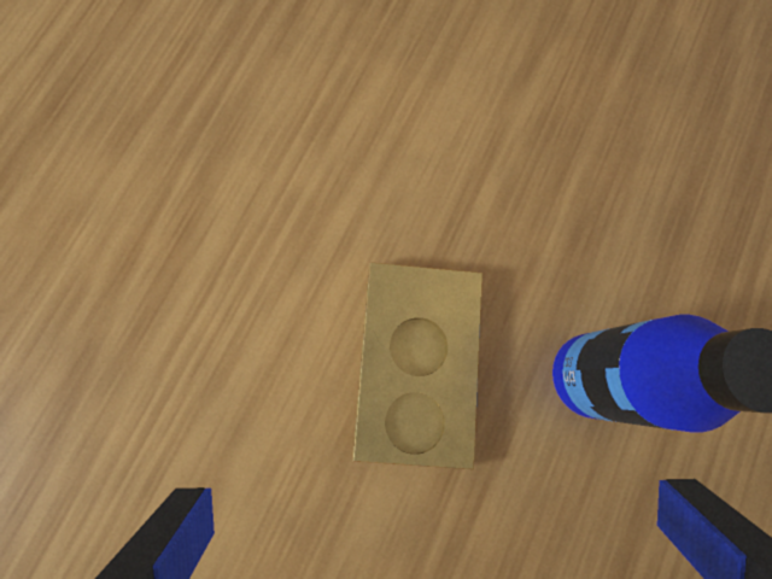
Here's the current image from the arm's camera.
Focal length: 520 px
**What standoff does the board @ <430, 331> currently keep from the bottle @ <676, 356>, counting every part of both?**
4.8 centimeters

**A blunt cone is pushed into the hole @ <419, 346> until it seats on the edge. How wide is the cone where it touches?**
3.3 centimeters

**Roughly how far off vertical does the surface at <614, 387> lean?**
0°

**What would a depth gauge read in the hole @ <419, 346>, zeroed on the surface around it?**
0.8 centimeters

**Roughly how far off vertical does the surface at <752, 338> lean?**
90°

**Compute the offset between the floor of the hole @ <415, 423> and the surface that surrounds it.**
0.4 centimeters

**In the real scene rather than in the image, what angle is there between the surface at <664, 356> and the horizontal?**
64°

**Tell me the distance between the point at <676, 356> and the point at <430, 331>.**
12.9 centimeters

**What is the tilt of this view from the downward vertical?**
11°

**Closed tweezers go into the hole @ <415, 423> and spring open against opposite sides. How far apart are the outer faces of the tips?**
3.3 centimeters

